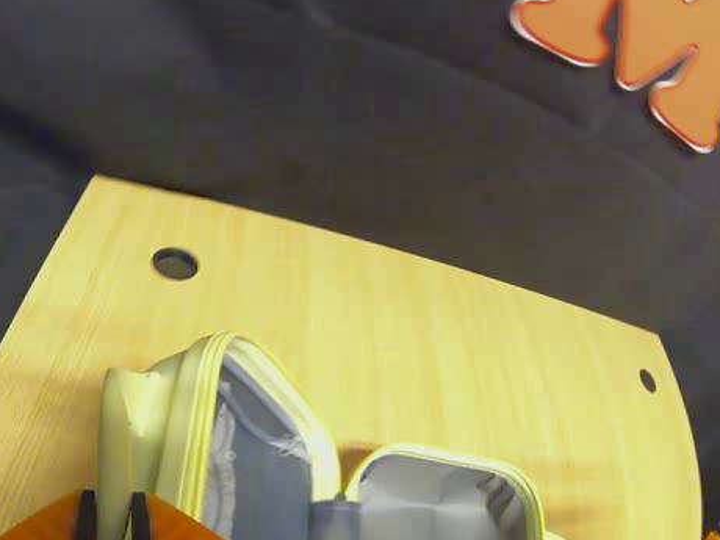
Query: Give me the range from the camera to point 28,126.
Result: 50 cm
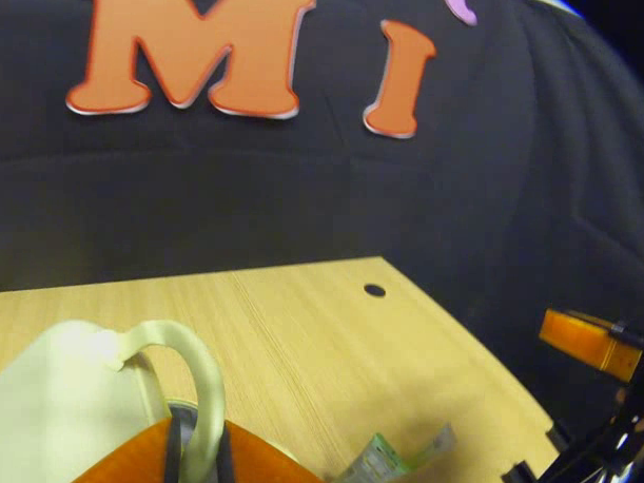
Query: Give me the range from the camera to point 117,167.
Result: 49 cm
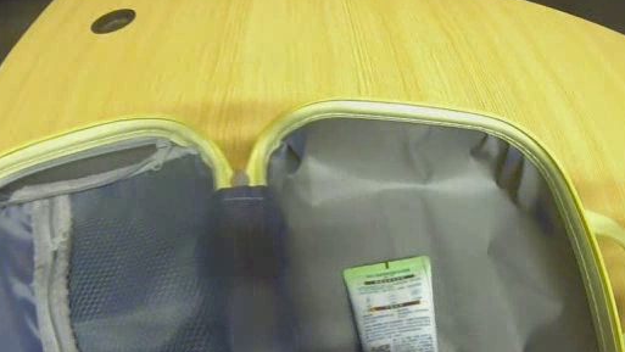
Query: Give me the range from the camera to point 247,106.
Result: 34 cm
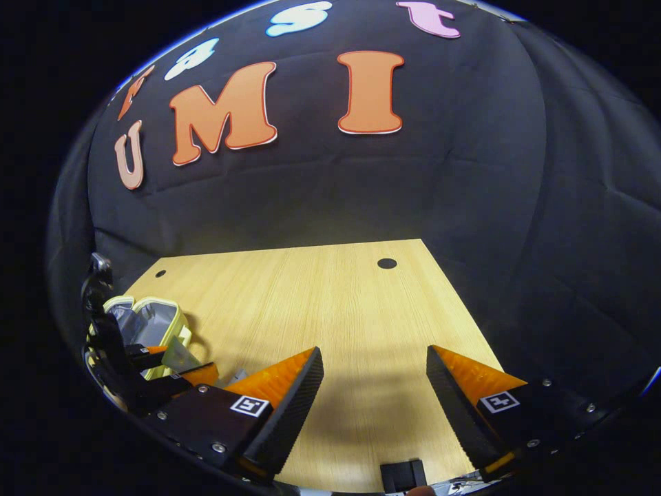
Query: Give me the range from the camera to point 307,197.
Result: 65 cm
